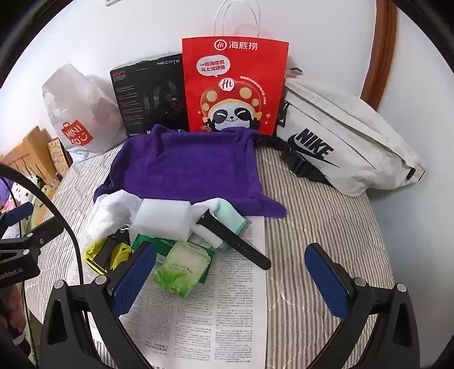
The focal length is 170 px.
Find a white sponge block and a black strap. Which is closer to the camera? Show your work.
White sponge block: at (163, 217), depth ≈ 22.6 cm
Black strap: at (235, 241), depth ≈ 26.1 cm
Comparison: 22.6 < 26.1
Closer: white sponge block
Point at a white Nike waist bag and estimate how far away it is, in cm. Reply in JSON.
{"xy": [346, 142], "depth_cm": 28.3}
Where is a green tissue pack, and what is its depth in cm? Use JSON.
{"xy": [181, 269], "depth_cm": 21.6}
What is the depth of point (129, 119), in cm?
41.6
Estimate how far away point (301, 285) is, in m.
0.232
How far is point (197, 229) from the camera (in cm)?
25.7
